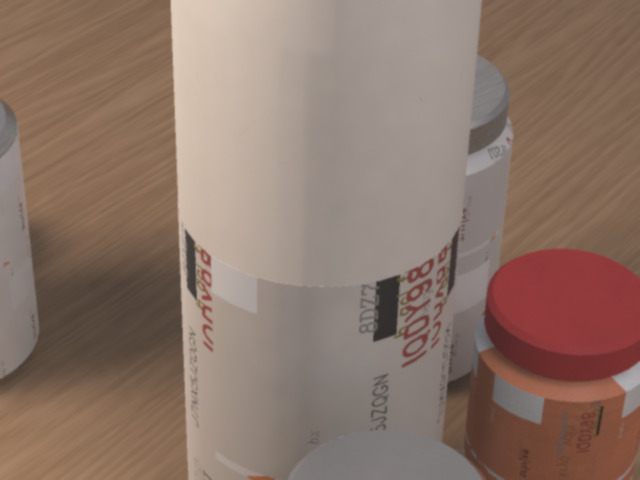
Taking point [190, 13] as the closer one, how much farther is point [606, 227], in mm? About 321 mm.
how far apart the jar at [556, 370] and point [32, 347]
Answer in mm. roughly 243 mm
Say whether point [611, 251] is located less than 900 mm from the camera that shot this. yes
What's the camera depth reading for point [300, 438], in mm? Its depth is about 503 mm.
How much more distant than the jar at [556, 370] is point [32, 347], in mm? About 143 mm.
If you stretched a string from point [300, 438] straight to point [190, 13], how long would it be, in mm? I get 142 mm.
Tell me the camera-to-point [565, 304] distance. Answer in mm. About 540 mm.
